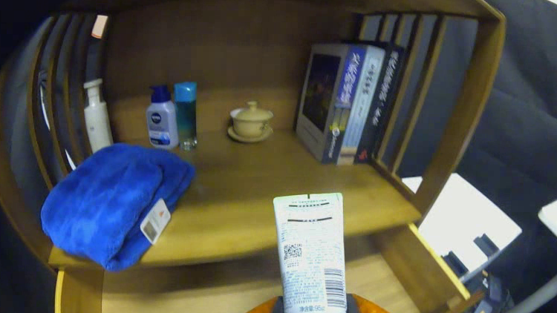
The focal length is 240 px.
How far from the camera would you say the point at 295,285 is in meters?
0.110

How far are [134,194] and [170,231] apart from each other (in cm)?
7.3

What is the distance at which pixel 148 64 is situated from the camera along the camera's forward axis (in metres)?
0.445

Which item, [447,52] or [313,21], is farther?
[447,52]

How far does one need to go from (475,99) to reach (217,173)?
0.411 metres

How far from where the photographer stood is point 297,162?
46.0cm

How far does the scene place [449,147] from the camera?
28.3cm

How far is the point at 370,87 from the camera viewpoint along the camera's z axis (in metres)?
0.378

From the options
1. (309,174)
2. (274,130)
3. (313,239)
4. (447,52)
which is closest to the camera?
(313,239)

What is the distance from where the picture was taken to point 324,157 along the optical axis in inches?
17.67

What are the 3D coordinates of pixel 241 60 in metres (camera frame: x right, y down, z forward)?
(-0.088, -0.249, 0.504)

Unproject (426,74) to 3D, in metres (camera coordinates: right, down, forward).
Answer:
(0.225, -0.167, 0.321)

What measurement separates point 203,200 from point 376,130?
334 mm

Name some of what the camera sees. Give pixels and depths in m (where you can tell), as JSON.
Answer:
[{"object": "white pump bottle", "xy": [96, 114]}, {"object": "tube", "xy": [310, 261], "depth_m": 0.117}, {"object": "countertop", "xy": [250, 194], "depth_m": 0.353}, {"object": "blue towel", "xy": [113, 202], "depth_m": 0.224}, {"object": "open drawer", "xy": [183, 302], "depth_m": 0.298}, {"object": "little lidded cup", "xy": [251, 122], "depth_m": 0.482}]

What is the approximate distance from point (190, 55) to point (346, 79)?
13.15 inches

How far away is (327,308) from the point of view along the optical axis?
3.88 inches

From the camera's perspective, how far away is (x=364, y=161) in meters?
0.472

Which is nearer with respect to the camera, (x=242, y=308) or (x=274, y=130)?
(x=242, y=308)
